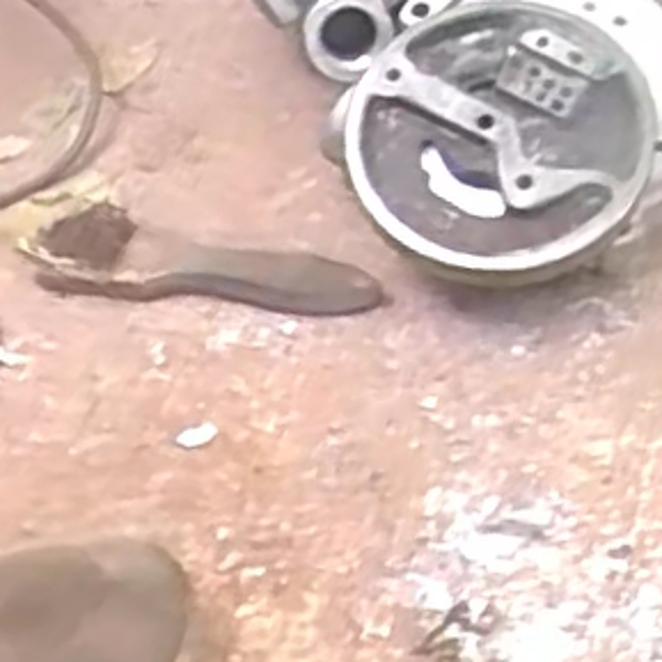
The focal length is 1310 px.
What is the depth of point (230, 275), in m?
0.66
